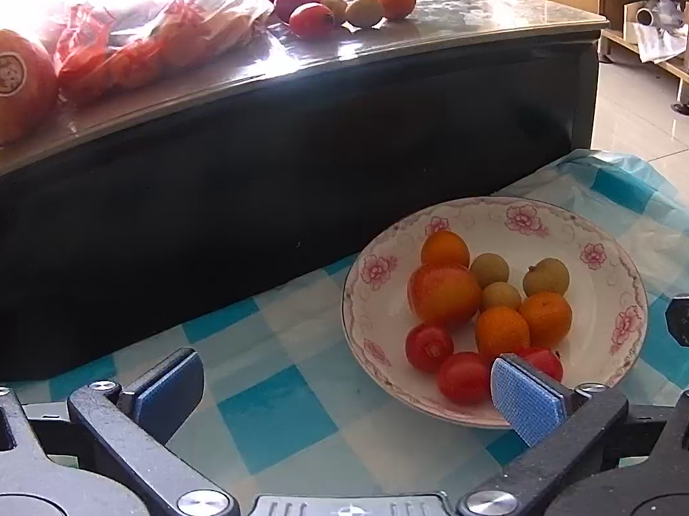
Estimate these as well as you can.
### If you cut out the red cherry tomato at (x=429, y=343) and the orange at (x=546, y=310) and pasted them in a row keeping their left-to-right order, which would be leftmost, the orange at (x=546, y=310) or the red cherry tomato at (x=429, y=343)?
the red cherry tomato

### If the camera image were flipped horizontally, on which side of the red cherry tomato at (x=429, y=343) would the orange at (x=546, y=310) appear, right or left?
left

### Suppose the image is cut down the middle and the two halves trade places. Would the part of the white floral bowl at (x=600, y=346) then sit in the left-hand half?
yes

